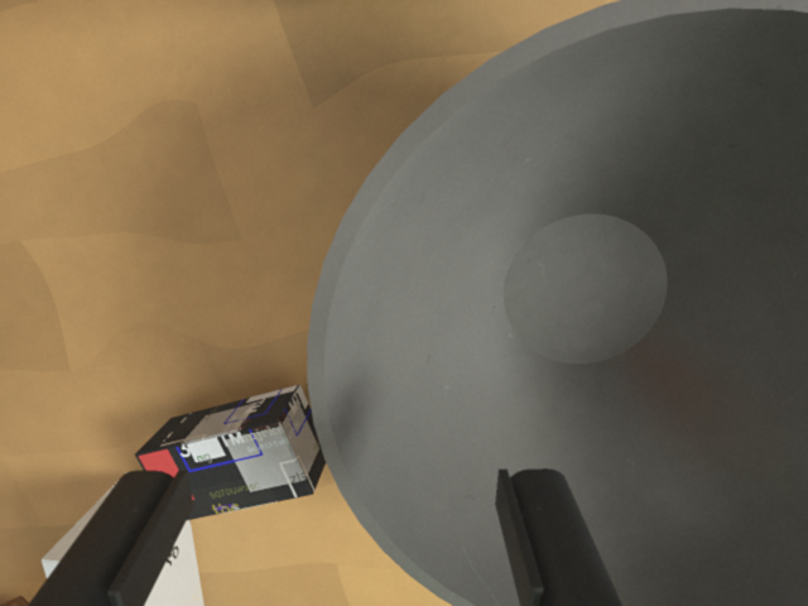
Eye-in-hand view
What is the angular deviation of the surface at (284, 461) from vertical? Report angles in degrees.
90
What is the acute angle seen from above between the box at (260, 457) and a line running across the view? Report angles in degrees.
19
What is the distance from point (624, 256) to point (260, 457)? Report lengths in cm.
15
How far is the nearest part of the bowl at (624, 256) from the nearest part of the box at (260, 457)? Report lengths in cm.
5
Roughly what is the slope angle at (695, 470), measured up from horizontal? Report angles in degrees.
55
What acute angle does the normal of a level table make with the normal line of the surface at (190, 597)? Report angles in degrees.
90
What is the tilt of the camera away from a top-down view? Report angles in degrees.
20
